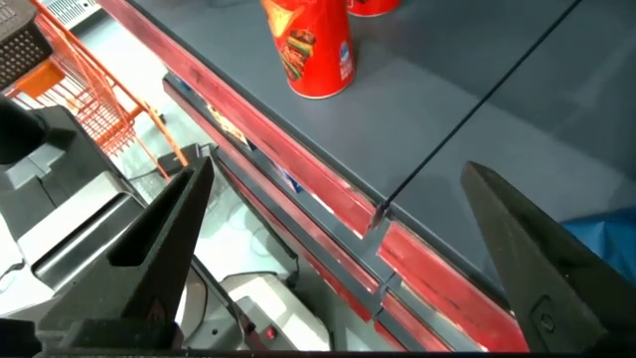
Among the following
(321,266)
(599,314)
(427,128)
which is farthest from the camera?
(321,266)

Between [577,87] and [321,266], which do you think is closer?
[577,87]

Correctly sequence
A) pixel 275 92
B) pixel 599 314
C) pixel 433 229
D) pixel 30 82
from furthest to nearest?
pixel 30 82 → pixel 275 92 → pixel 433 229 → pixel 599 314

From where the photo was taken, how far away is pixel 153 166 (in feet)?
5.242

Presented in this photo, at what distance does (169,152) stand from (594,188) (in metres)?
1.666

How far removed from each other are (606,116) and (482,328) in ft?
0.620

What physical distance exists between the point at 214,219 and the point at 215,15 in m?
1.106

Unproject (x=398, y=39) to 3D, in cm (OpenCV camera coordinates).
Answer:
(7.9, -13.8, 32.3)

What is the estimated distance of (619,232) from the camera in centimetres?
19.5

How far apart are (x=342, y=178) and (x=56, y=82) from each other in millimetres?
747

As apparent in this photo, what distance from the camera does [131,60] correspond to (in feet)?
6.479

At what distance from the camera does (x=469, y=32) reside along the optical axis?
0.312 meters

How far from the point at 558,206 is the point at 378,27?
0.759ft

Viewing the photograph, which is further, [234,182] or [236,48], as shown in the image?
[234,182]

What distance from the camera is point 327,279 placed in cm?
103.8

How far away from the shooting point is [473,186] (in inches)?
4.35

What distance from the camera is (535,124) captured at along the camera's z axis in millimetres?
258

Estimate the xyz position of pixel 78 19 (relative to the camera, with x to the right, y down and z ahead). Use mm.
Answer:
(-1571, -1036, 2115)

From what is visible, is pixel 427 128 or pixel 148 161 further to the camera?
pixel 148 161

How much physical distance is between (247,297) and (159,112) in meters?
1.192

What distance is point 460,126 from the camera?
0.894 ft

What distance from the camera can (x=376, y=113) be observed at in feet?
0.942

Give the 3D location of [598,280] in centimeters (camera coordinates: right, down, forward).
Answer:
(6.0, 2.2, 7.0)
